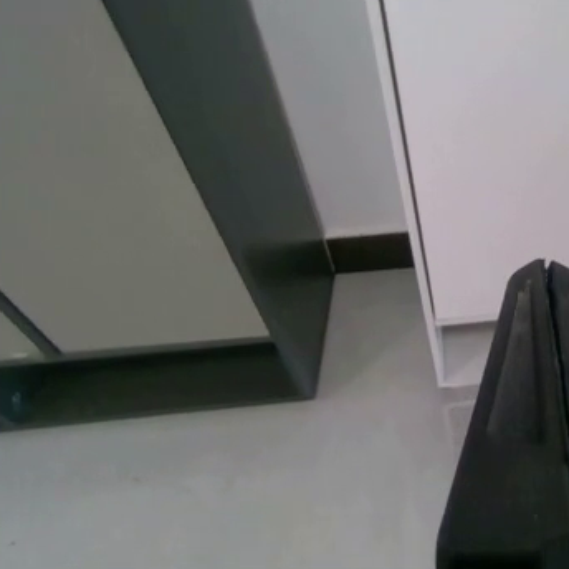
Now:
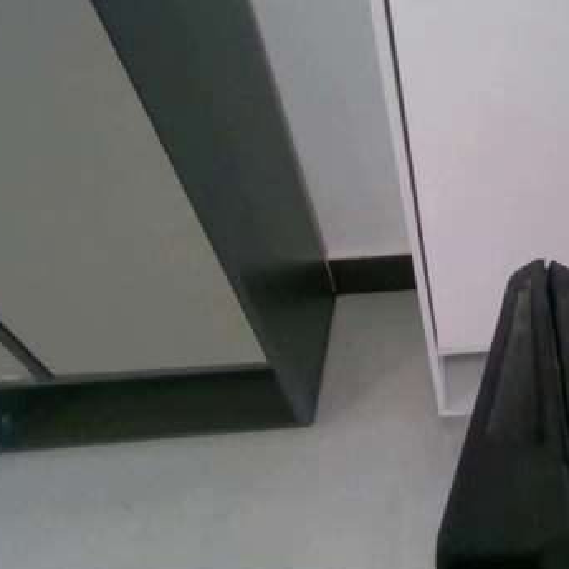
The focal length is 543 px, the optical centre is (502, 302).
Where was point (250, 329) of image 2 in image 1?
[253, 306]
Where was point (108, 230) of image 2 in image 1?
[111, 206]
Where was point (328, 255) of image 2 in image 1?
[326, 234]
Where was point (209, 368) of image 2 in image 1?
[213, 342]
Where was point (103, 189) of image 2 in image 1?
[105, 165]
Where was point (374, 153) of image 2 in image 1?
[369, 130]
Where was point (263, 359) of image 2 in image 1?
[266, 333]
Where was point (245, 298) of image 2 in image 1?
[246, 272]
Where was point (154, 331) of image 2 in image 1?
[159, 306]
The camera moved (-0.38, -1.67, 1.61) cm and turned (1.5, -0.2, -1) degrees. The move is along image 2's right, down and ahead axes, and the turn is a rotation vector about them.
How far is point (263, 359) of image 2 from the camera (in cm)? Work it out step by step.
In image 1: (266, 333)
Lens distortion: small
With the camera's turn undone = (266, 333) rotated by (-1.5, 0.2, 1) degrees = (267, 343)
Shift in y = 343 − 359 = -16 px
Pixels from centre = 343 − 302 = 41 px
Depth = (focal length × move down − pixels from centre × move ahead) / shift = (543 × (-1.67) − 41 × 1.61) / (-16) = (-906.81 − 66.01) / (-16) = -972.82 / (-16) = 60.8 cm
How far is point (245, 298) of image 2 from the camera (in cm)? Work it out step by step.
In image 1: (246, 272)
Lens distortion: small
With the camera's turn undone = (246, 272) rotated by (-1.5, 0.2, 1) degrees = (249, 282)
Shift in y = 282 − 298 = -16 px
Pixels from centre = 282 − 302 = -20 px
Depth = (focal length × move down − pixels from centre × move ahead) / shift = (543 × (-1.67) − (-20) × 1.61) / (-16) = (-906.81 − (-32.2)) / (-16) = -874.61 / (-16) = 54.7 cm
